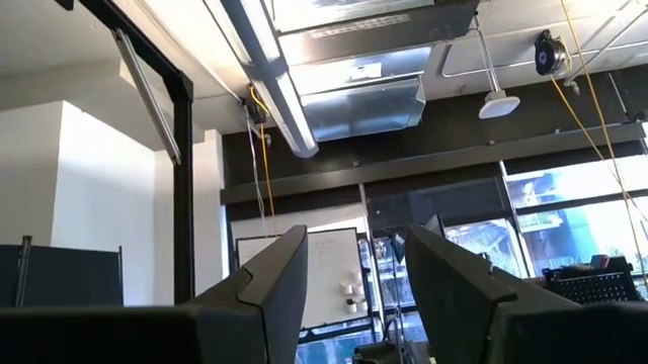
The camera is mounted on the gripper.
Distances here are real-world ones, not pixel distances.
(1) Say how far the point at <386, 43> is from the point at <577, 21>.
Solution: 1.93 m
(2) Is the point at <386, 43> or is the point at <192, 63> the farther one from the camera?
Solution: the point at <192, 63>
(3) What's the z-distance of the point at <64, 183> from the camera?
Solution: 2.60 m
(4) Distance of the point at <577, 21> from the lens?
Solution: 2.89 m
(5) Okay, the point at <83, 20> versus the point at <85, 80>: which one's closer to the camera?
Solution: the point at <83, 20>
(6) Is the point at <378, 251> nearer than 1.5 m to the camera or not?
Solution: nope
